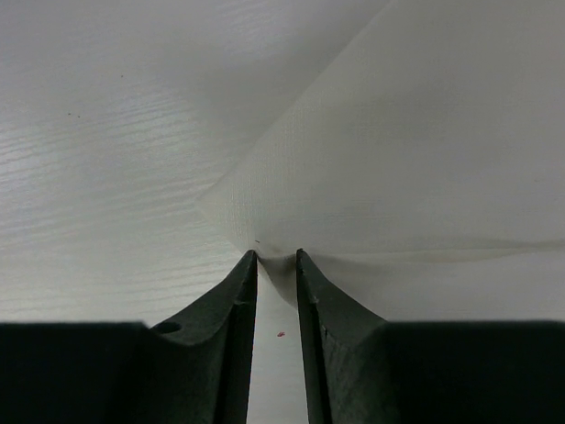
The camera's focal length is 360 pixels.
[request] Is it more than 10 centimetres from the camera to the surface at (436, 130)? Return a boolean.
[reply] true
[request] quick q: the surface at (538, 42) under 33 centimetres from the cam? Return a boolean.
[reply] true
[request] Quick one: depth of the surface at (74, 60), in centimetres?
[reply] 16.8
[request] How far off is the surface at (125, 147) from whoever took this picture, in centimetres?
[reply] 17.0
